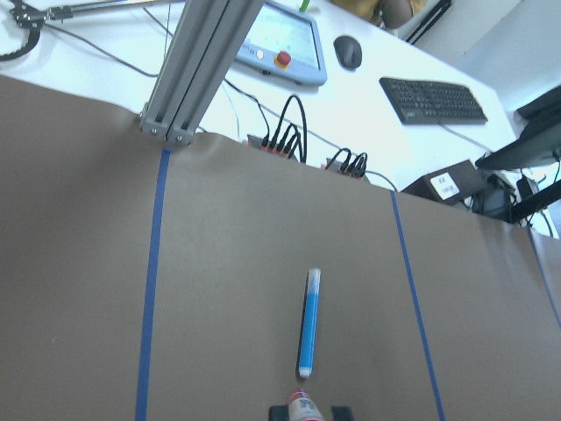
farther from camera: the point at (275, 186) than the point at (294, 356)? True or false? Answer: True.
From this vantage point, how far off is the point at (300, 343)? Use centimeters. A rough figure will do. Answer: 49 cm.
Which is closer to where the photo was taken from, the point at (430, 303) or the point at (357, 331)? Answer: The point at (357, 331).
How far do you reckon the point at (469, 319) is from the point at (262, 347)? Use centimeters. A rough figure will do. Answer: 43 cm.
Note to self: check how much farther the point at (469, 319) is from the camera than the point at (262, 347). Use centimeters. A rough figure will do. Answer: 24 cm.
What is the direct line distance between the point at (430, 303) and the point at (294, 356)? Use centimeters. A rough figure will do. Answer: 31 cm.
